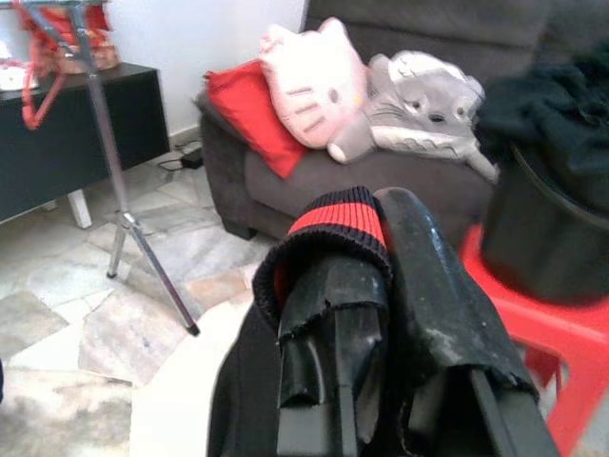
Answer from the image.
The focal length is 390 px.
Which sits further from the lens, pixel (345, 245) or pixel (344, 37)?
=> Pixel (344, 37).
please estimate depth for pixel (84, 442)
(Unit: m)
=> 0.85 m.
Determine whether pixel (296, 111) is positioned at a distance of less than 0.7 m from the camera.
=> No.
how far away is pixel (571, 168) from the camera in this shot
(Unit: m)
=> 0.52 m.
Looking at this photo, what's the depth of pixel (306, 74) in m?
=> 1.02 m.
